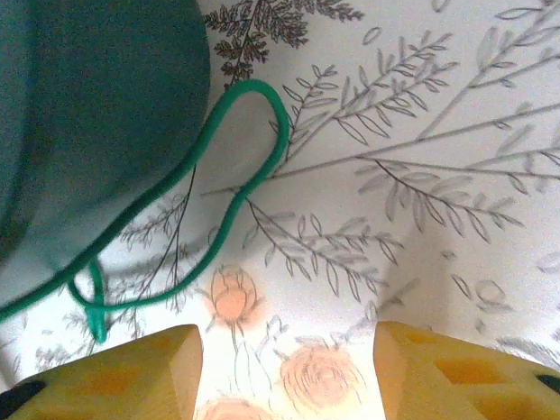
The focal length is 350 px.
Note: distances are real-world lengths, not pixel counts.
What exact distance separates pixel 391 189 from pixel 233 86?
0.172 feet

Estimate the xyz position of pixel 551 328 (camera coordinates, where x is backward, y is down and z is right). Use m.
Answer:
(-0.087, 0.030, 0.068)

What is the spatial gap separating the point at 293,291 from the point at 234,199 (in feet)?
0.108

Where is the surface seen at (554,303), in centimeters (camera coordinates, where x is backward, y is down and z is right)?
(-8.5, 2.3, 6.8)

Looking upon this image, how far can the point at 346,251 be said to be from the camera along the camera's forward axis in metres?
0.099

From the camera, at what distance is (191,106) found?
0.092 m

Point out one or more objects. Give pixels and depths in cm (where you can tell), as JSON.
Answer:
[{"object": "table", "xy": [443, 172], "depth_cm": 8.7}, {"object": "teal tray", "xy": [82, 100]}, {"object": "green cable", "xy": [236, 172]}]

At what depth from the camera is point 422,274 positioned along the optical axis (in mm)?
94

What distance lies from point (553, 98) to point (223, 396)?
12.9 cm

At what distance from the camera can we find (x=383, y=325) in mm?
87

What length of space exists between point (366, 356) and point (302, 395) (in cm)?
2.6

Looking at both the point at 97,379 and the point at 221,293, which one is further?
the point at 221,293

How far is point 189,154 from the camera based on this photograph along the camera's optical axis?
0.342 ft

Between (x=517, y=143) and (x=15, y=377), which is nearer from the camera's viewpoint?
(x=517, y=143)

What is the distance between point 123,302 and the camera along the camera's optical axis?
0.127 meters

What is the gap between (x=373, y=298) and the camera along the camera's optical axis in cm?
9.9

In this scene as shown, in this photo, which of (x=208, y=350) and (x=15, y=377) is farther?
(x=15, y=377)

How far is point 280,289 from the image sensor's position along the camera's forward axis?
0.108 meters
